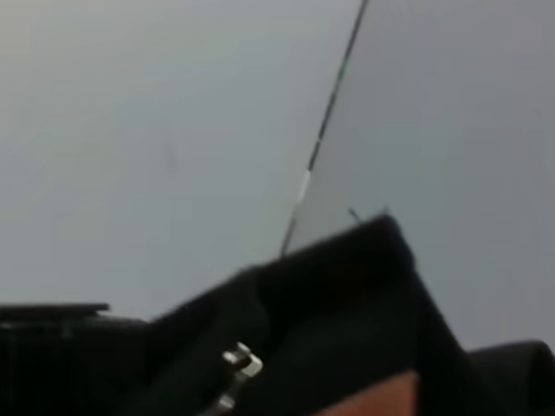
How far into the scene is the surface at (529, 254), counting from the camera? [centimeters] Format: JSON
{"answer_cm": 64.3}
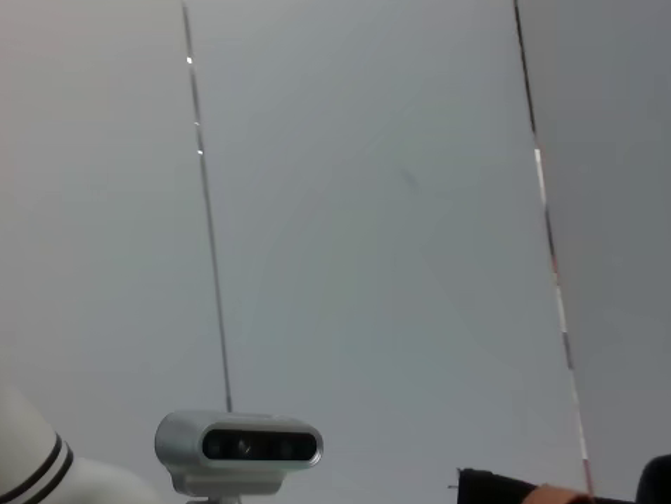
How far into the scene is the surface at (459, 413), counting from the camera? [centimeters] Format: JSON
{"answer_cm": 90.7}
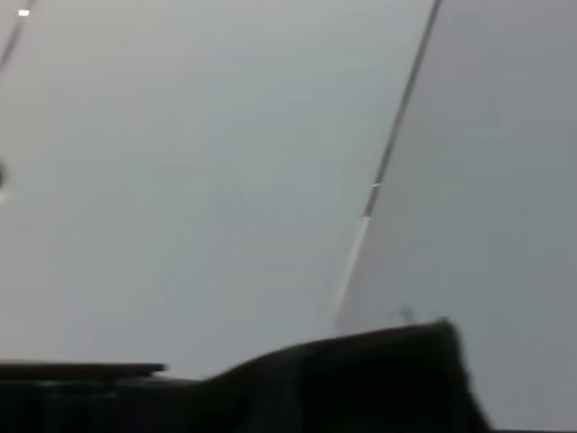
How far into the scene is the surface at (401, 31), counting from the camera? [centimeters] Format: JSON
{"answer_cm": 84.5}
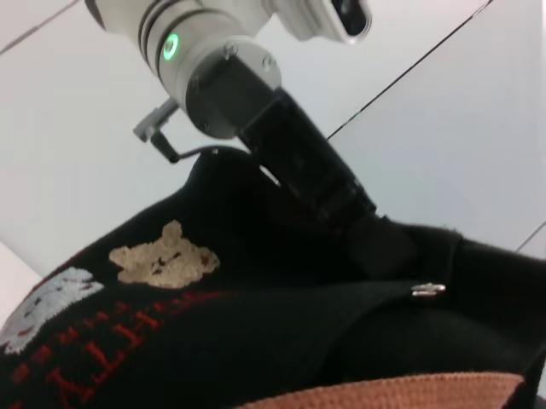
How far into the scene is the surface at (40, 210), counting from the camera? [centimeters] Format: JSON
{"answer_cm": 69.0}
